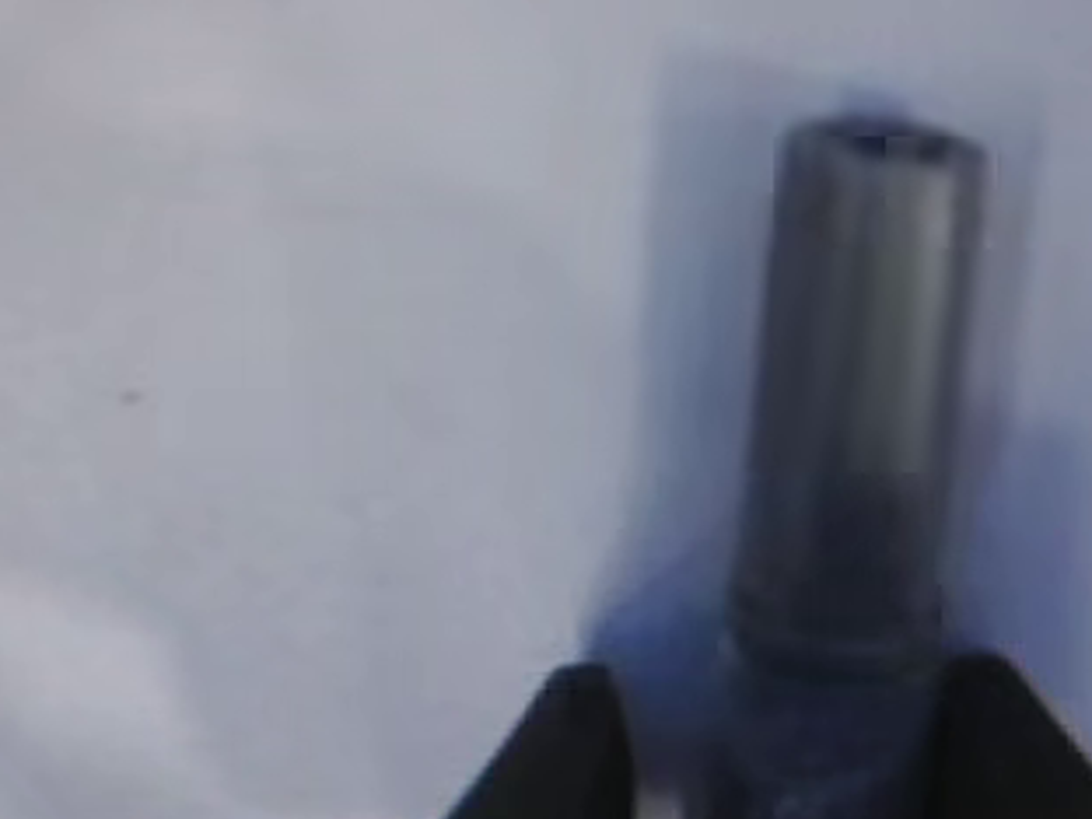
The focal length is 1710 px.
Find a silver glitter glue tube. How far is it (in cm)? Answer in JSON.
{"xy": [880, 215], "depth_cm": 9.9}
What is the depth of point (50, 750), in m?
0.13
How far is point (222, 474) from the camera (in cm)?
11.9
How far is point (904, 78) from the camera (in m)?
0.10
